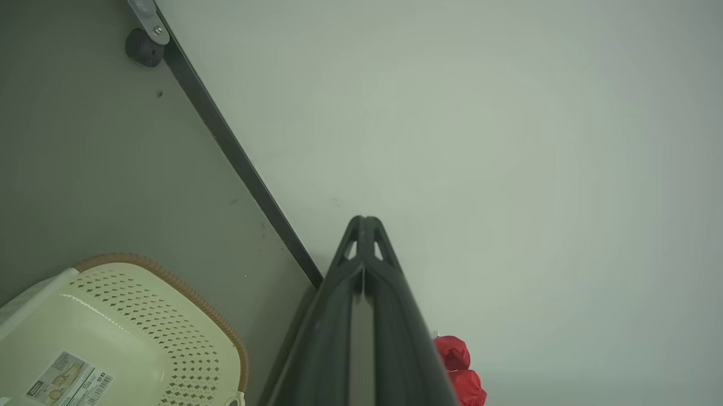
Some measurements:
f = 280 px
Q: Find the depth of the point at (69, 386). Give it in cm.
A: around 30.6 cm
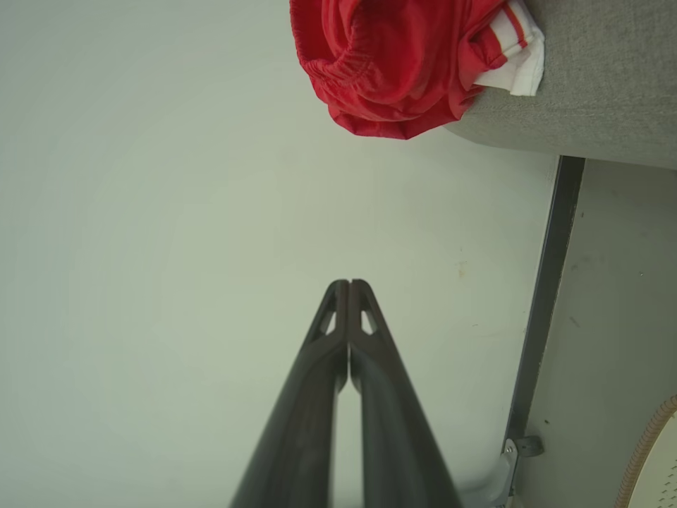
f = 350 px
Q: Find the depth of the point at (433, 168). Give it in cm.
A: around 55.8 cm
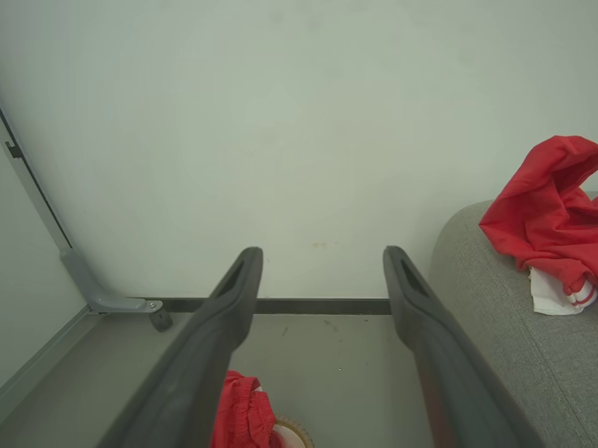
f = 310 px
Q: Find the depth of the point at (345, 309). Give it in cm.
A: around 74.3 cm
